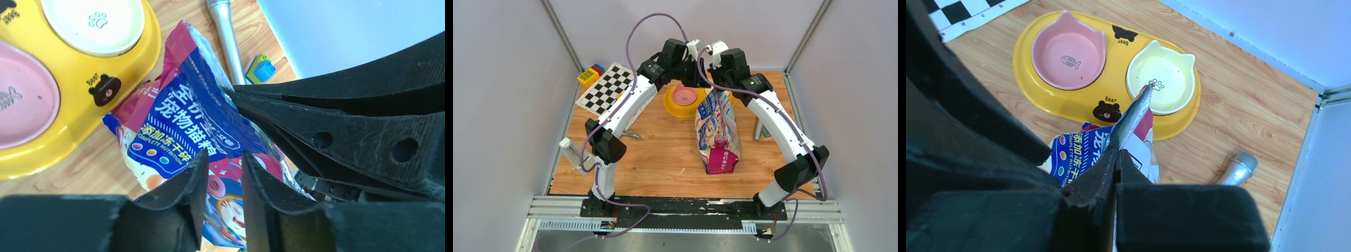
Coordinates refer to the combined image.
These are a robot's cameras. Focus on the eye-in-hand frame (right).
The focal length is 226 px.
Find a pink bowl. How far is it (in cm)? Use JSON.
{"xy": [1068, 52], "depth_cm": 42.2}
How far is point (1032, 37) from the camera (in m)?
0.389
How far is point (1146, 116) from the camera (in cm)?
16.7
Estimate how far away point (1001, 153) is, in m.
0.089
